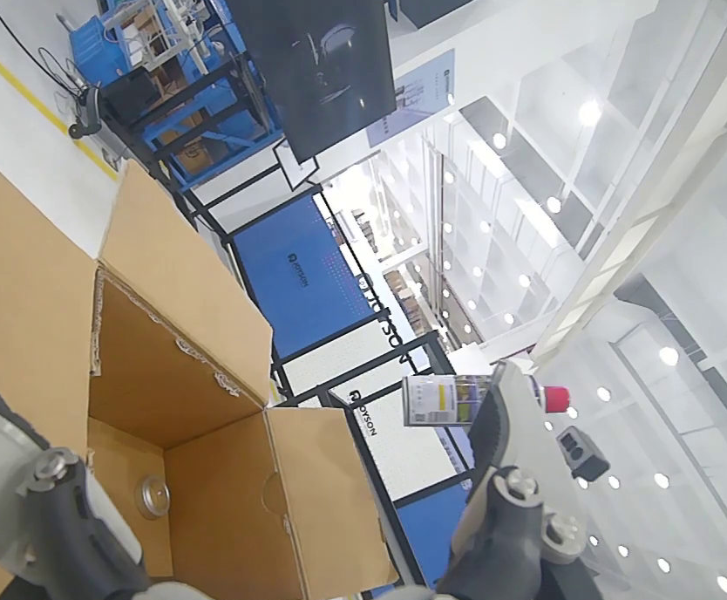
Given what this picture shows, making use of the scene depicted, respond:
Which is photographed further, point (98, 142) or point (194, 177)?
point (194, 177)

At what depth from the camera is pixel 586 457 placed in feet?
1.691

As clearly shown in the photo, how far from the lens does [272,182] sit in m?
3.689

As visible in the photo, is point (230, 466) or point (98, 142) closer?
point (230, 466)

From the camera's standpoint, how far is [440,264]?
7020 mm

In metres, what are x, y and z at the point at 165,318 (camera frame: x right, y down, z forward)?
(-0.176, 0.015, 0.352)

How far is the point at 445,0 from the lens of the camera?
3.386 metres

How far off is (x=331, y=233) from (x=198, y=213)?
3.757 ft

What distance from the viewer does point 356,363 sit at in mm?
3346

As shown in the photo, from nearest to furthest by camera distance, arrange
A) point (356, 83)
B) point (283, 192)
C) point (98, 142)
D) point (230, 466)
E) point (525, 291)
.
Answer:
point (230, 466) → point (98, 142) → point (356, 83) → point (283, 192) → point (525, 291)

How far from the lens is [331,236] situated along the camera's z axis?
3737 millimetres

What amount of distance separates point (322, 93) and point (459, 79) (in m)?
1.596

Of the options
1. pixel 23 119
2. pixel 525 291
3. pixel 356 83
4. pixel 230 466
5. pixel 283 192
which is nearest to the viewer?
pixel 230 466

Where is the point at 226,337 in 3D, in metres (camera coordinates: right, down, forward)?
(-0.153, 0.040, 0.451)

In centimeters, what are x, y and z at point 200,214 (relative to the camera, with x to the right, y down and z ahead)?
(-133.3, -70.6, 334.8)

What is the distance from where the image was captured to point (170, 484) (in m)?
0.485

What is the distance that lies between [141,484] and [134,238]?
0.300 metres

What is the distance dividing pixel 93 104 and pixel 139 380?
2.389 meters

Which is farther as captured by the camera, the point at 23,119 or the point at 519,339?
the point at 519,339

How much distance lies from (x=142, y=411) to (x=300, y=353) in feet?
9.838

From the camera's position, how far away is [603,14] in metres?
3.892

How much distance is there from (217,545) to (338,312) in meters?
3.058

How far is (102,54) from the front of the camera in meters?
2.506
